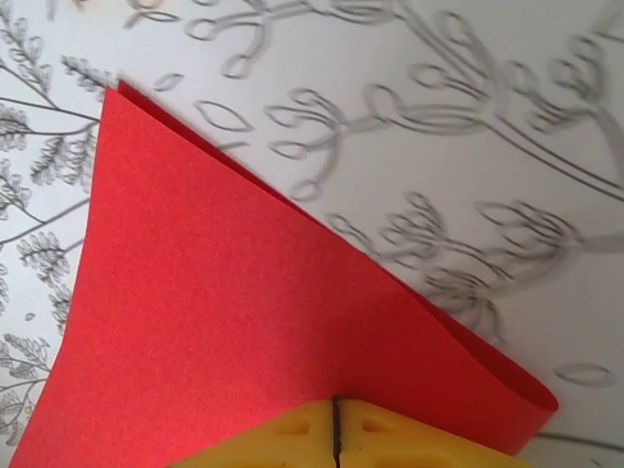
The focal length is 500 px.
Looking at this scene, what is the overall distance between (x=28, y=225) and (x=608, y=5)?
12.7 centimetres

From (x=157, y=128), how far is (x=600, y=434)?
3.49 inches

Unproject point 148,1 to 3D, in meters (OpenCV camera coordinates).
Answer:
(-0.028, -0.040, 0.087)

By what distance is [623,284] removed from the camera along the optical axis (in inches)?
2.48

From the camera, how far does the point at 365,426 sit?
8.0 cm

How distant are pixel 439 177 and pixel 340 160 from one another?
16 mm

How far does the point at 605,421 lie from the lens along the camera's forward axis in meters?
0.069

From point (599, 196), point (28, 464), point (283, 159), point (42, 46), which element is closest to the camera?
point (599, 196)

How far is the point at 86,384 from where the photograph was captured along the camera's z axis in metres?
0.131

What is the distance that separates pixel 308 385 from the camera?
3.65 inches

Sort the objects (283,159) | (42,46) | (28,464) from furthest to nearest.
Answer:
(28,464), (42,46), (283,159)

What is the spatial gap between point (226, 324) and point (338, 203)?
1.40 inches

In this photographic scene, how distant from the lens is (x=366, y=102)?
0.239 feet

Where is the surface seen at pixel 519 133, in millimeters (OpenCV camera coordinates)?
(27, -13, 64)

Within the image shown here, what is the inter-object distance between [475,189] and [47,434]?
0.146 meters

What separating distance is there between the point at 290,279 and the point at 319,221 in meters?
0.012

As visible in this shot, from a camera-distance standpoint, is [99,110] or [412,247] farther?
[99,110]

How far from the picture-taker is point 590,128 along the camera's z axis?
60 mm

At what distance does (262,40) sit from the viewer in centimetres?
7.8

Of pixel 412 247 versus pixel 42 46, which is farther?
pixel 42 46

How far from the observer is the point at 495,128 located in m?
0.065

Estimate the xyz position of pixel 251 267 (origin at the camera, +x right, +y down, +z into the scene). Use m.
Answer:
(-0.011, 0.006, 0.092)

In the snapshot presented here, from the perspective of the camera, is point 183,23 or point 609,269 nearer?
point 609,269
